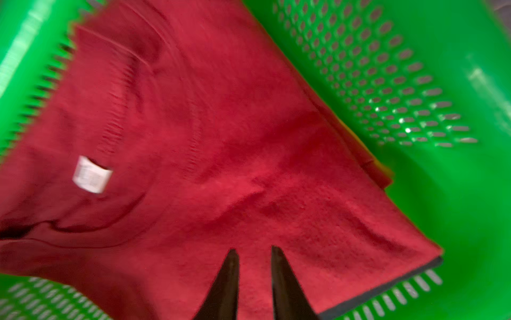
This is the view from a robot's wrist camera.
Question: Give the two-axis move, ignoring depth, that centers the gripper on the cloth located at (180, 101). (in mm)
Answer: Jog 55 mm left and 63 mm up.

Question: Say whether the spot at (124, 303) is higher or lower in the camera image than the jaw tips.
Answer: In the camera image, the spot at (124, 303) appears lower than the jaw tips.

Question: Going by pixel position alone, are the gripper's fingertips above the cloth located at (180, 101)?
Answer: No.

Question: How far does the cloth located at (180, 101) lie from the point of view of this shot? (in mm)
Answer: It's 132 mm away.

